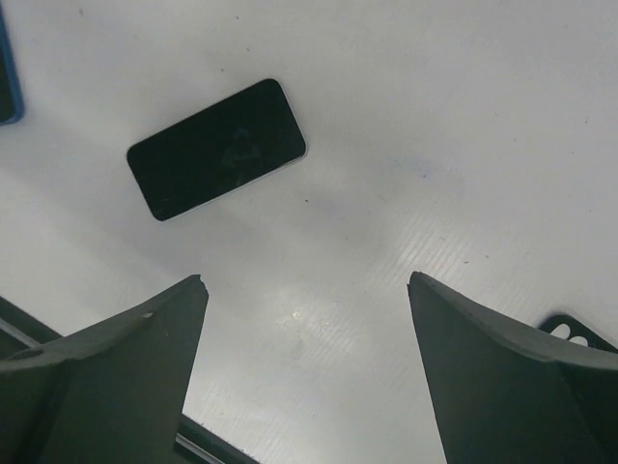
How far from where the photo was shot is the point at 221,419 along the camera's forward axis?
13.74 inches

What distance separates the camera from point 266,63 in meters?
0.299

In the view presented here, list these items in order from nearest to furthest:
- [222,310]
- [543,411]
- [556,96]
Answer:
[543,411], [556,96], [222,310]

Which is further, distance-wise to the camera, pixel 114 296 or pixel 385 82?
pixel 114 296

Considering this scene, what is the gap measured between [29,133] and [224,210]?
0.625ft

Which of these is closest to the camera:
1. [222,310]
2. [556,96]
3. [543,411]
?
[543,411]

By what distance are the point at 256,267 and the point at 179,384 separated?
0.206m

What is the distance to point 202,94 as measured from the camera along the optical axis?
12.15 inches

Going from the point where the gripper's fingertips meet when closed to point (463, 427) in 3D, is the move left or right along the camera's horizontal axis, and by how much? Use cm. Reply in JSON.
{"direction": "right", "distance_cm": 4.1}

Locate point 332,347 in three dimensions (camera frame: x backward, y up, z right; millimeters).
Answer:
(-326, -96, 20)

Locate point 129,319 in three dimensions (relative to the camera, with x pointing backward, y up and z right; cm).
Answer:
(-9.7, -2.1, -4.7)

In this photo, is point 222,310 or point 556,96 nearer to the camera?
point 556,96

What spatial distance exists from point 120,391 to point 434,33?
0.306 meters

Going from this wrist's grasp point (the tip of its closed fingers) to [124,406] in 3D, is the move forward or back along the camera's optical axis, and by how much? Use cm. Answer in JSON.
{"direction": "back", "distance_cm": 6.5}

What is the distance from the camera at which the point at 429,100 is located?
0.947ft

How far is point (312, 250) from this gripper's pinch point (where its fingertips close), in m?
0.167

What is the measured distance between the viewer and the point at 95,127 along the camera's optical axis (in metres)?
0.324

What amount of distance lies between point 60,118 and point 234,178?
167mm

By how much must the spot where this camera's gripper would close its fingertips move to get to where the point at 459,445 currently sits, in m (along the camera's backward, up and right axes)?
(0.049, -0.038, 0.041)

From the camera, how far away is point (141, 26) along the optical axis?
307 mm

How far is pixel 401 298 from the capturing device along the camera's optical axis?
1.026 feet

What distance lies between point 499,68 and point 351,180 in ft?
0.452

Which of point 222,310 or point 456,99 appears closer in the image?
point 456,99

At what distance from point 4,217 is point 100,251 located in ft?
0.329

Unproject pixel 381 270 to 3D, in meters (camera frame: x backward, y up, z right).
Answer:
(-0.312, -0.027, 0.059)

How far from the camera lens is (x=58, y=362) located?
6.7 cm

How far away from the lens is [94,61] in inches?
12.44
